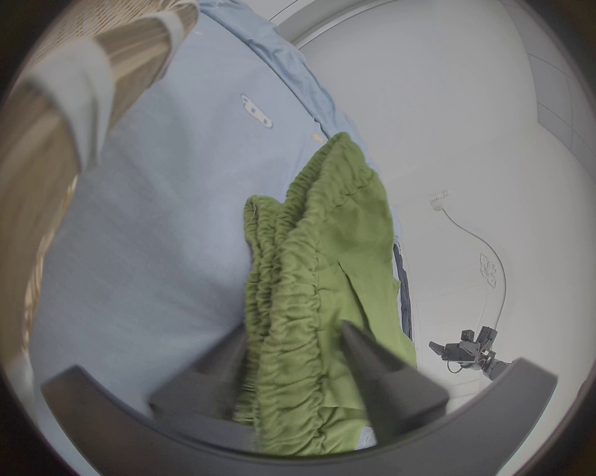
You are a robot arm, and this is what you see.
As far as I can tell, the spot at (414, 131) is 1.109 meters from the camera.
As far as I can tell, the spot at (242, 227) is 0.090 meters from the camera.
As far as I can tell, the spot at (262, 95) is 0.179 meters from the camera.
As far as I can tell, the spot at (196, 259) is 0.064 meters from the camera.
As far as I can tell, the spot at (389, 169) is 1.480 meters from the camera.
As far as I can tell, the spot at (280, 143) is 0.165 meters from the camera.
